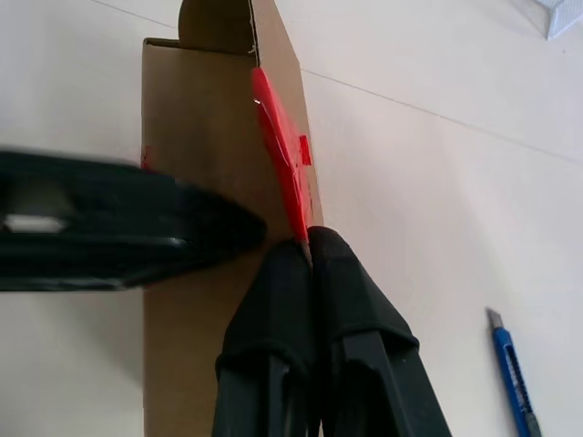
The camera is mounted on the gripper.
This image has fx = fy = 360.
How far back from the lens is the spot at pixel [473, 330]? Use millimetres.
234 millimetres
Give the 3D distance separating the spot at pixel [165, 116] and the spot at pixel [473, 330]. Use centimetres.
22.8 centimetres
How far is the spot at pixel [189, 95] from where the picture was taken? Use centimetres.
13.1 centimetres
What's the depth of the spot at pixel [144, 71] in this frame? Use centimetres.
13.1 centimetres
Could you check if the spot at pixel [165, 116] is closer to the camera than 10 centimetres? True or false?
false
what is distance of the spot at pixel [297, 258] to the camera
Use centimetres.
7.5 centimetres
